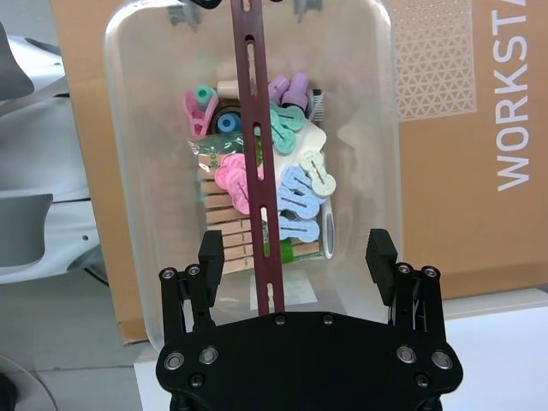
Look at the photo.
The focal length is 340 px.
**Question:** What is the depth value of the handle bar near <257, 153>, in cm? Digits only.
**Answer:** 21.8

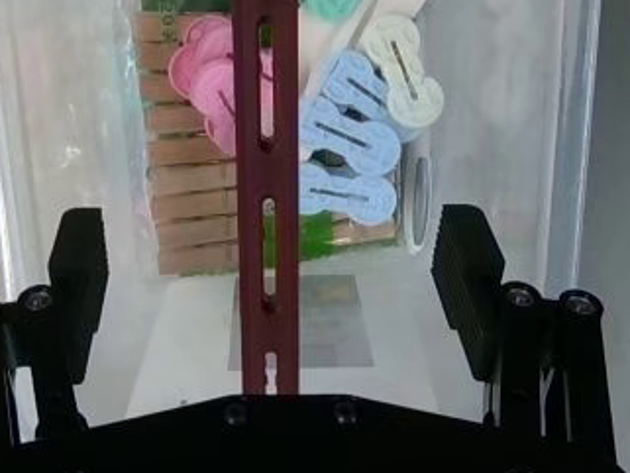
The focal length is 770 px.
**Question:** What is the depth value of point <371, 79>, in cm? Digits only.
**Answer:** 36.5

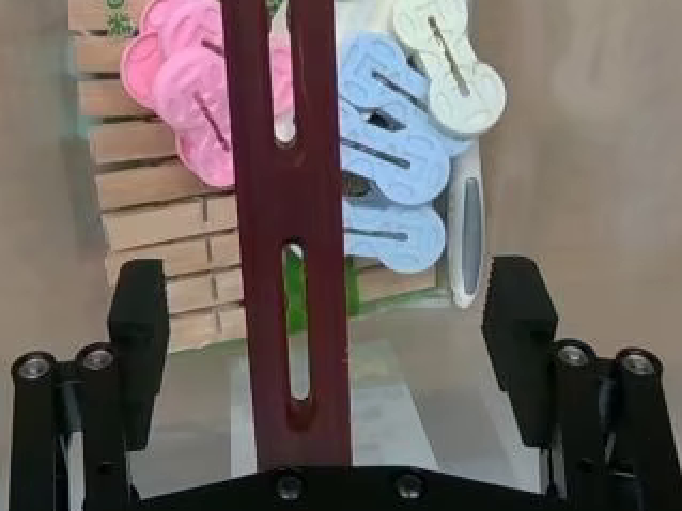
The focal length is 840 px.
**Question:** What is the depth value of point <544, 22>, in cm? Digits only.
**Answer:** 31.4

